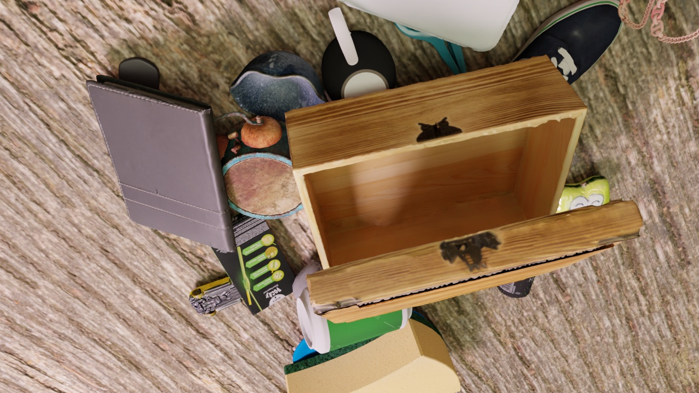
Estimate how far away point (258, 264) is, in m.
0.702
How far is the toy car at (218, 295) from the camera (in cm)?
75.3
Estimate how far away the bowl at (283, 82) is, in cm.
57.2
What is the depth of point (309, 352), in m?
0.801
